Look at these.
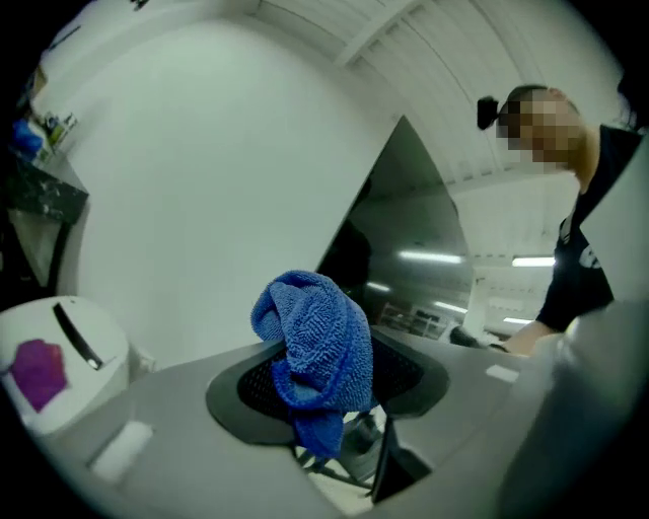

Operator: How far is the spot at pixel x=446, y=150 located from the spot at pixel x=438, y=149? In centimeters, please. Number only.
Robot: 9
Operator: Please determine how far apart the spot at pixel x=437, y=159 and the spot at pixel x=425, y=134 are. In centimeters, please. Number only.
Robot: 34
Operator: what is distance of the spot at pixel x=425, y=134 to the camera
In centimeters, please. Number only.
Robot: 120
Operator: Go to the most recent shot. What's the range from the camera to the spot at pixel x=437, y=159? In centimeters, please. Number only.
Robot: 136
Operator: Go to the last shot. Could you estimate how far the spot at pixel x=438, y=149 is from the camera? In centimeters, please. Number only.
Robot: 125
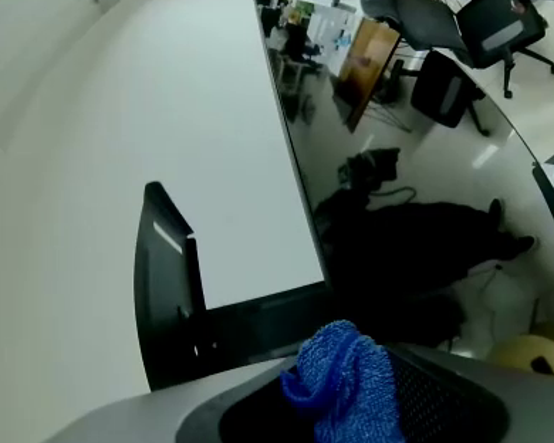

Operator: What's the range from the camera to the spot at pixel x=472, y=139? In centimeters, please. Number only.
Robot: 117
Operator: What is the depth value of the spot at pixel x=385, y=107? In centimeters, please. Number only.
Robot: 204
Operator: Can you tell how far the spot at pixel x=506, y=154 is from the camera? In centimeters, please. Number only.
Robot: 92
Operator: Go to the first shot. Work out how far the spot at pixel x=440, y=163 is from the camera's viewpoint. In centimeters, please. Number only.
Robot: 138
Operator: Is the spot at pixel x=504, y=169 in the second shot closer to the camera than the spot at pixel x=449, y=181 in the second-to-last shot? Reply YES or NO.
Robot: YES
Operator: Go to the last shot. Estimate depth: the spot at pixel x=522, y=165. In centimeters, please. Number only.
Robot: 81
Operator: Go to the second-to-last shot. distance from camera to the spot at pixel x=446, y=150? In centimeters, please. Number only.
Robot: 121
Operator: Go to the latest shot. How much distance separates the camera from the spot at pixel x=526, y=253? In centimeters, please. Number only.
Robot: 75
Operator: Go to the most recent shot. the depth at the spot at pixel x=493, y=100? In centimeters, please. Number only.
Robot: 97
